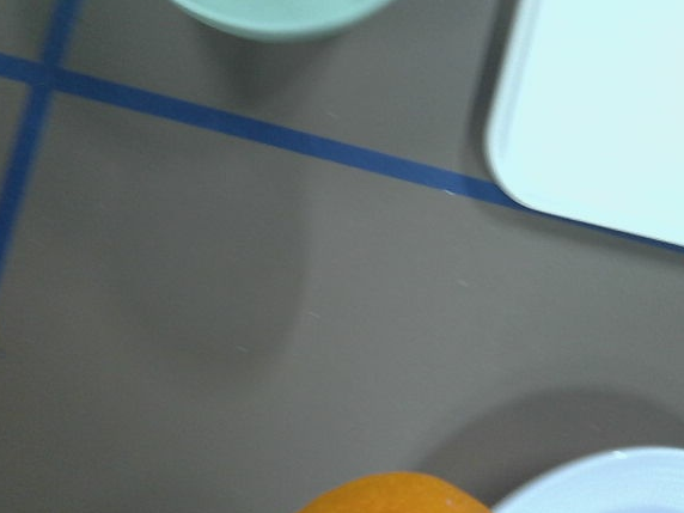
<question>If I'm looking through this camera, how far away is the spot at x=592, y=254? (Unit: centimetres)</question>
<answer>28.2 cm</answer>
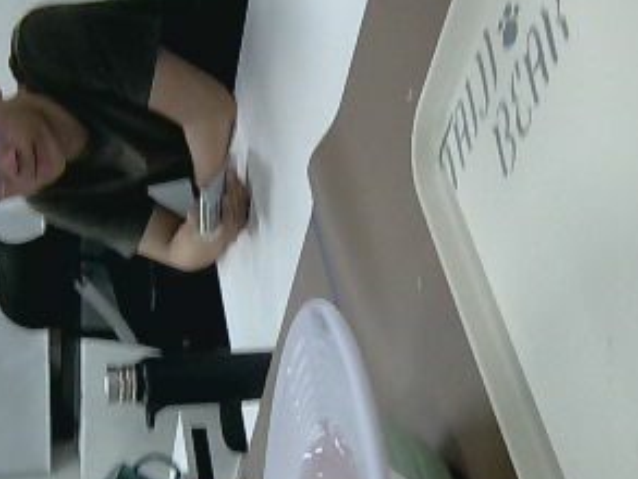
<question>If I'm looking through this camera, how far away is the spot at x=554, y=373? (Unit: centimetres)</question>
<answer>42.3 cm</answer>
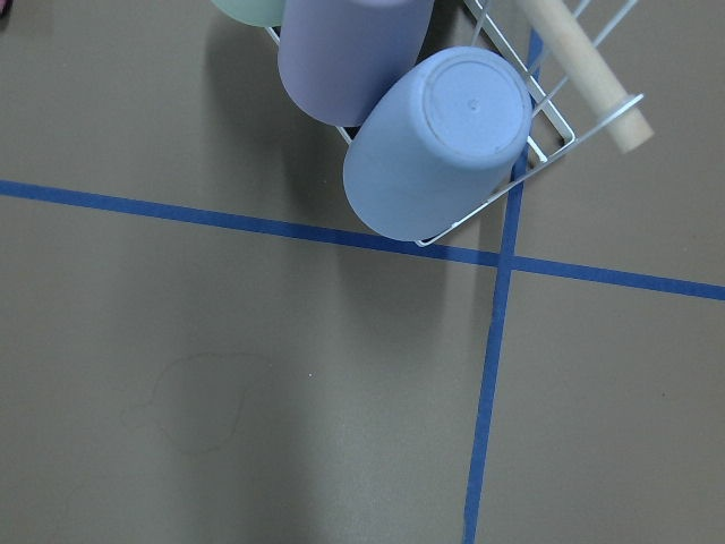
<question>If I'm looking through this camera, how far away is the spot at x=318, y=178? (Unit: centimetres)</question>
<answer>36.6 cm</answer>
